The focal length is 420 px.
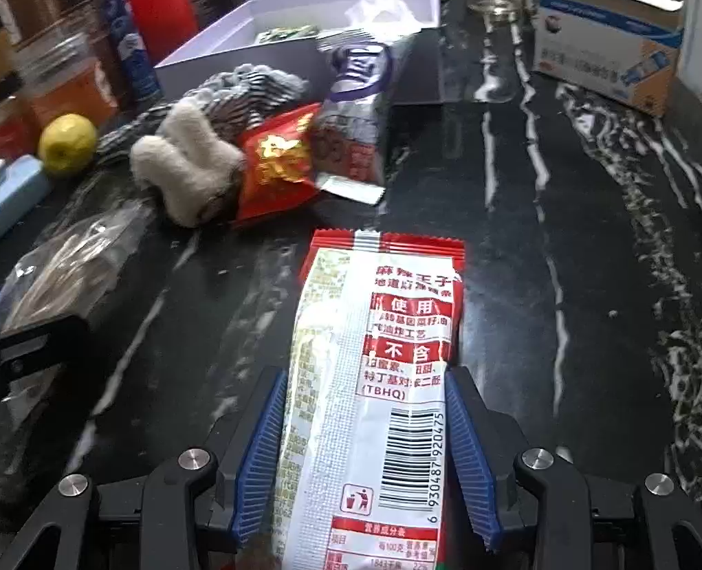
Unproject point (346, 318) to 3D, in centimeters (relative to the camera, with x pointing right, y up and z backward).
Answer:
(-0.2, -1.1, -13.7)

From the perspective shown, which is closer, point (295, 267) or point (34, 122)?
point (295, 267)

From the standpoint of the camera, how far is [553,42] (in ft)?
0.88

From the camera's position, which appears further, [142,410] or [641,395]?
[142,410]

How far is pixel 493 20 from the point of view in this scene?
413 mm

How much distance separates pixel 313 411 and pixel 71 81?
37.0 cm

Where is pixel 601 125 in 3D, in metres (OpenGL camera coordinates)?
(0.171, 0.108, -0.238)

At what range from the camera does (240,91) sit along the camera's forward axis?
8.56 inches

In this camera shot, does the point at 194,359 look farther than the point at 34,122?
No

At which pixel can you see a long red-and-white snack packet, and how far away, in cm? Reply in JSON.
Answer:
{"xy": [368, 484], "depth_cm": 10.4}

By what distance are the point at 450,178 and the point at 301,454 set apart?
0.543 ft

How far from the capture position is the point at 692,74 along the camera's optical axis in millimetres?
1339

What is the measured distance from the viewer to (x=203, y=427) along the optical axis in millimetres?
147

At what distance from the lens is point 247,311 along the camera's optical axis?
18.1 centimetres

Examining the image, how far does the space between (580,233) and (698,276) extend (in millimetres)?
65

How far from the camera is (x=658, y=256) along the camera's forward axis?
16.2 centimetres

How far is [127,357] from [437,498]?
0.15 m

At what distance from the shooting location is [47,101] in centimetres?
29.0
